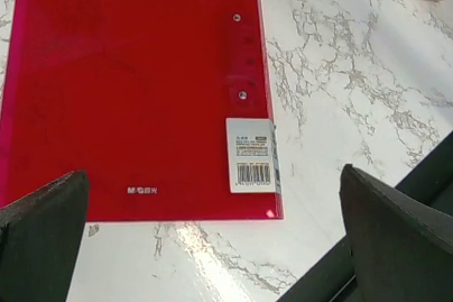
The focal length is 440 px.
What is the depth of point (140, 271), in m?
0.351
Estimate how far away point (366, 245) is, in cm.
12.2
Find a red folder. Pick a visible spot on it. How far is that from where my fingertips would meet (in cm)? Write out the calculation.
Where the fingertips would meet: at (212, 180), depth ≈ 14.9 cm
Red folder: at (137, 53), depth ≈ 41.3 cm
Ahead = object depth - fingertip depth = 41.3 - 14.9 = 26.4 cm
Right of the fingertips ≈ -7.3 cm
Down from the fingertips ≈ -8.7 cm
Distance = √(ahead² + right² + down²) = √(26.4² + (-7.3)² + (-8.7)²) = 28.7 cm
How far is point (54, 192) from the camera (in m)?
0.121
